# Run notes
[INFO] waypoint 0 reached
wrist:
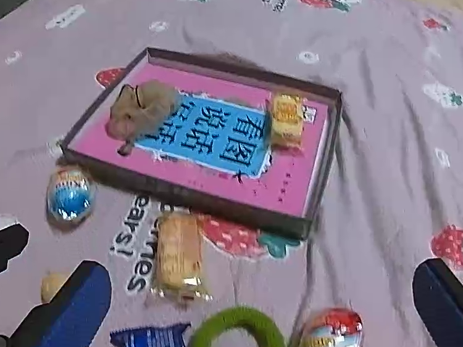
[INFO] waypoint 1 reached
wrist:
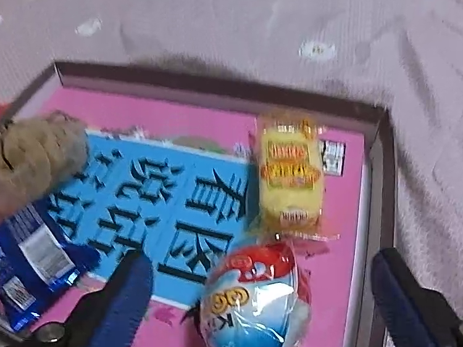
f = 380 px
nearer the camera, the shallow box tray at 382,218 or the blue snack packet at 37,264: the blue snack packet
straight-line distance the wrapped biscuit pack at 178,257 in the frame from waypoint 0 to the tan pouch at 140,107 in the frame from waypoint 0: 9 inches
